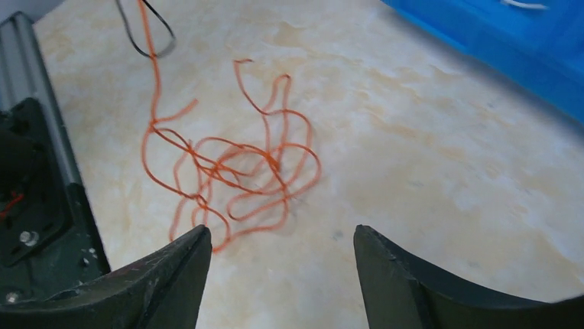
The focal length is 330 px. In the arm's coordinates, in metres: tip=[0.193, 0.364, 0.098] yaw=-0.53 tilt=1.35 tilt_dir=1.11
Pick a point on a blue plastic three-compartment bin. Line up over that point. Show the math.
Blue plastic three-compartment bin: pixel (550, 45)
Spot straight below the gripper: (321, 271)
Offset right in the image ≈ 0.141 m
Offset up in the image ≈ 0.097 m
Image right, in the arm's axes = (cos(yaw), sin(yaw)) = (cos(-0.53), sin(-0.53)) = (0.863, -0.506)
Image up, in the arm's axes = (-sin(yaw), cos(yaw)) = (0.506, 0.863)
Move = offset right × image right + offset up × image up = 0.141 × (0.863, -0.506) + 0.097 × (0.506, 0.863) = (0.171, 0.012) m
New position = tip + move = (0.193, 0.364) + (0.171, 0.012) = (0.364, 0.376) m
Length of the move = √(0.171² + 0.012²) = 0.171 m
Lined up already (within 0.02 m)? 0.171 ≥ 0.02, so no
